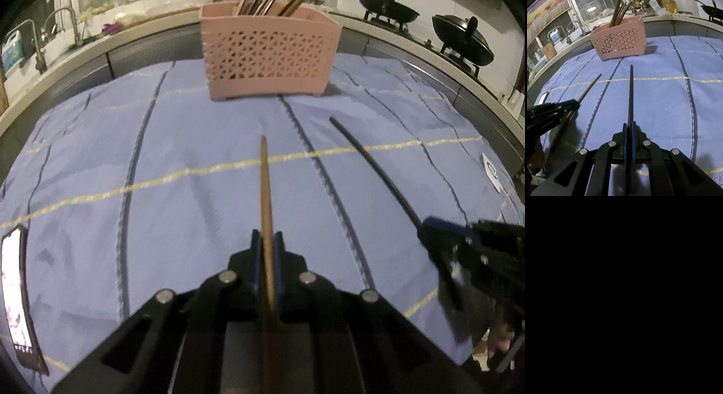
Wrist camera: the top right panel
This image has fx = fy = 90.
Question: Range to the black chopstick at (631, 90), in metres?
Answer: Estimated at 0.168 metres.

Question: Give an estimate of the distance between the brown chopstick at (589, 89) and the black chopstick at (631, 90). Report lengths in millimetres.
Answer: I'd say 109 millimetres.

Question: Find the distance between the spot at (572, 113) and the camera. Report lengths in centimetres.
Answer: Its depth is about 18.1 centimetres.

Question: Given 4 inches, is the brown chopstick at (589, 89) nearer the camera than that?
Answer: No

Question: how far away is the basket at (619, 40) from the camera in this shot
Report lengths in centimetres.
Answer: Close to 22.2 centimetres.

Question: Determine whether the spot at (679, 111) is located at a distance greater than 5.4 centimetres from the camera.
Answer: Yes

